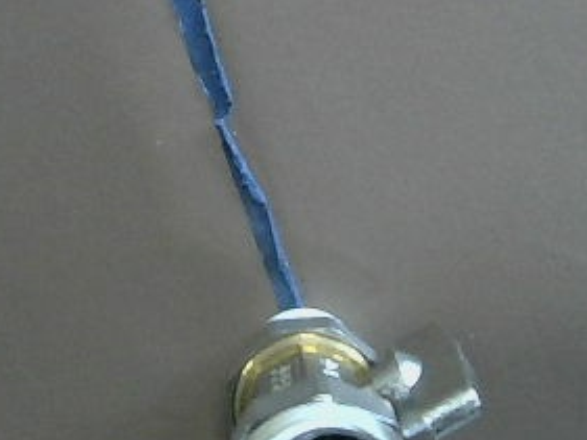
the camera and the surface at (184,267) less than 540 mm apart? yes
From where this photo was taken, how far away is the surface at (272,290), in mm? About 279 mm.
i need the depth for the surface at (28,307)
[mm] Somewhere near 278 mm.
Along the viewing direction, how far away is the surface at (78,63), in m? Around 0.265 m.
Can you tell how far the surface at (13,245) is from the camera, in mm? That's 275 mm.
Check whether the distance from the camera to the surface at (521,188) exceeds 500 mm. no
